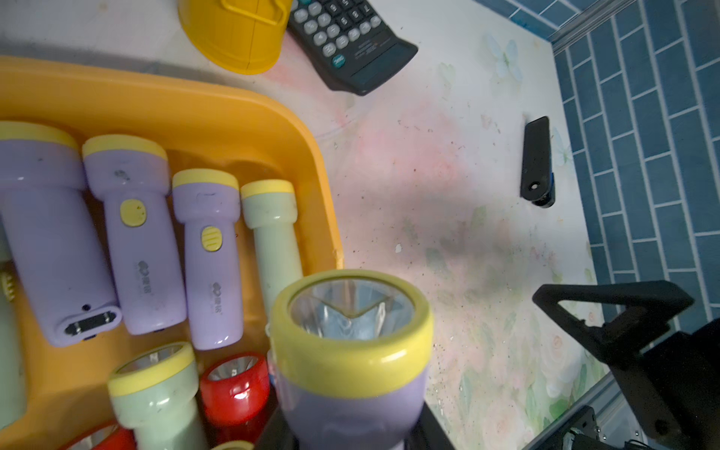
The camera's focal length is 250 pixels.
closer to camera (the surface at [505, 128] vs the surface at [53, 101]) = the surface at [53, 101]
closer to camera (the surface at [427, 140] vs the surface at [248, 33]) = the surface at [248, 33]
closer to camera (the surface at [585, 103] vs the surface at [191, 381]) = the surface at [191, 381]
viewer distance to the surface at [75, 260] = 5.9 inches
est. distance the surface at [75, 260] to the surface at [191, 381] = 3.9 inches
